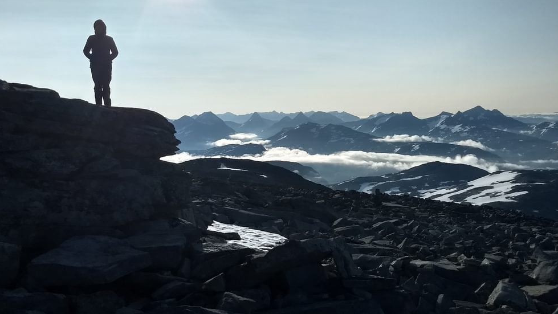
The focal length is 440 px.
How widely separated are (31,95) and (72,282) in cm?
643

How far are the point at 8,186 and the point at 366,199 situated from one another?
30.6 metres

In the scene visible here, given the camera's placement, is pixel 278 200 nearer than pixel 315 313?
No

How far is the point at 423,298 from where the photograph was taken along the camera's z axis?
1383cm

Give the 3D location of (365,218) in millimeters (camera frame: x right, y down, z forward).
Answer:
(5660, 4041, 28946)

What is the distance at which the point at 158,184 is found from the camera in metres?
15.0

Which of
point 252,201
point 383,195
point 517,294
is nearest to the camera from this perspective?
point 517,294

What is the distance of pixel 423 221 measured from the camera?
29.4 m

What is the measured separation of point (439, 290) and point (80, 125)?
12858 mm

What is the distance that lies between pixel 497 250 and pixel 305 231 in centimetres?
934

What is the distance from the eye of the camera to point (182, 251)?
1287 cm

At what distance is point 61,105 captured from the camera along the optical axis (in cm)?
1396

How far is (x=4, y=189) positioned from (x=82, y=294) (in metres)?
4.20

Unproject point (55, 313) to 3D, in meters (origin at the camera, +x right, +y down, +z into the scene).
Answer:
(-4.82, 3.38, 10.00)

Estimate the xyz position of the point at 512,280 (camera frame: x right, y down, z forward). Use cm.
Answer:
(859, 454, 1602)

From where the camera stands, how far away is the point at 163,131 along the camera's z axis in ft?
54.1

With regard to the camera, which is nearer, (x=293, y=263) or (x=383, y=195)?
(x=293, y=263)

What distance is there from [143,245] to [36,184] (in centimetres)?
356

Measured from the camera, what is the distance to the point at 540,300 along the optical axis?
14.5m

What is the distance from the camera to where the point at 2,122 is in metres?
13.2

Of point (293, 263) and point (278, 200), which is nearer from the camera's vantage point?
point (293, 263)

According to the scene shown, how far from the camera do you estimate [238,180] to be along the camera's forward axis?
50243mm

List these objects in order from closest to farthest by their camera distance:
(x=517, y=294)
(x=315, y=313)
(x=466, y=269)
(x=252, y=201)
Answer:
1. (x=315, y=313)
2. (x=517, y=294)
3. (x=466, y=269)
4. (x=252, y=201)
